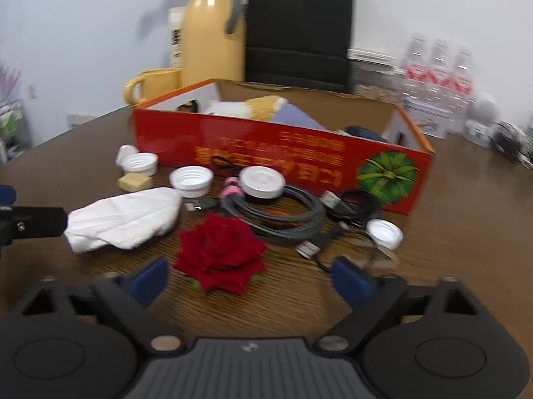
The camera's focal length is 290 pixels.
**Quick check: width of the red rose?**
Approximately 5.2 centimeters

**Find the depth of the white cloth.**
Approximately 21.7 centimeters

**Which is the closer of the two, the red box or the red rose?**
The red rose

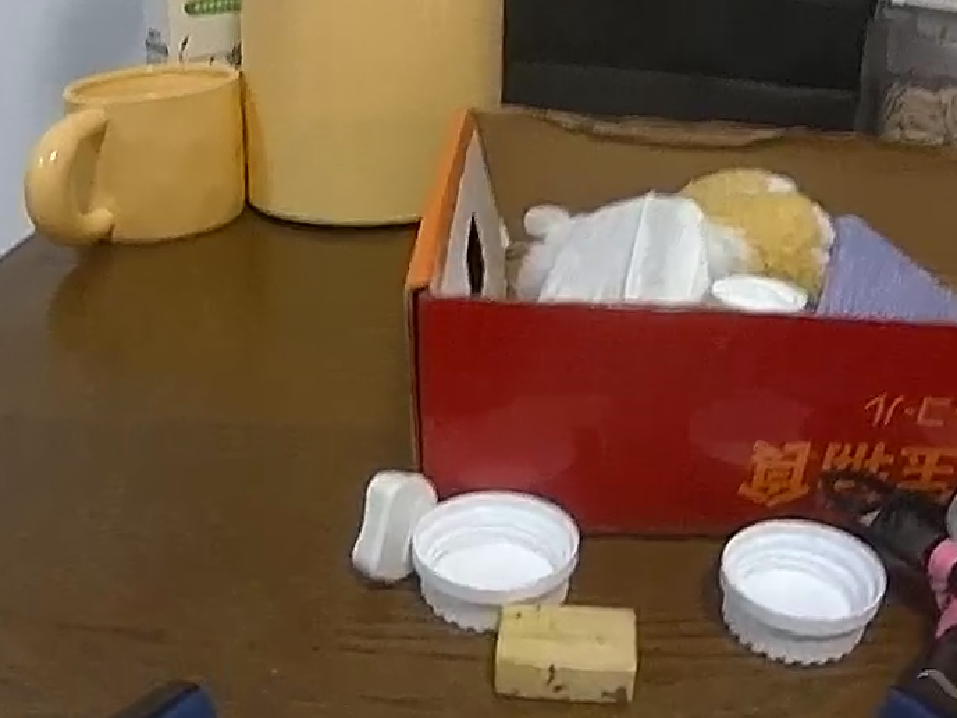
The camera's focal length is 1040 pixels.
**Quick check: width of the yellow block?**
Approximately 3.2 centimeters

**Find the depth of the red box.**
Approximately 26.9 centimeters

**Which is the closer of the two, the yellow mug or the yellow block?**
The yellow block

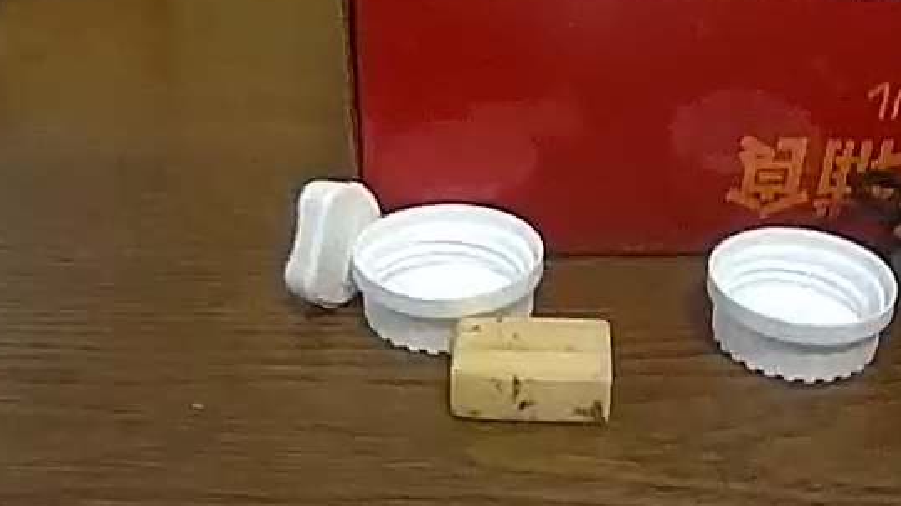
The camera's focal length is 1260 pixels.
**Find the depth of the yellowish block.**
Approximately 24.1 centimeters

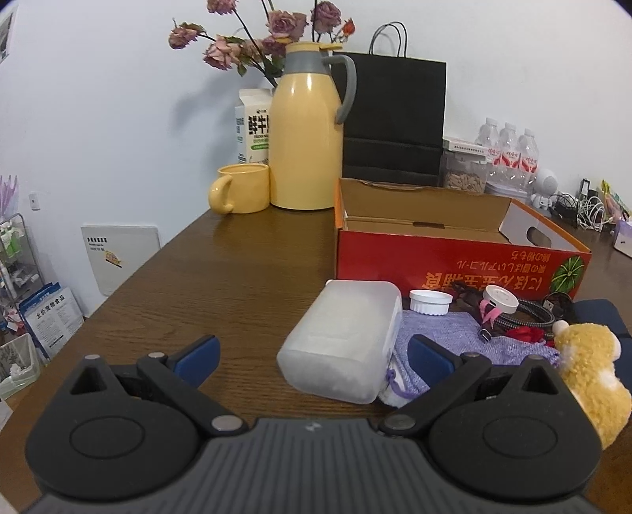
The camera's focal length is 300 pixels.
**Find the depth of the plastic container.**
Approximately 16.5 centimeters

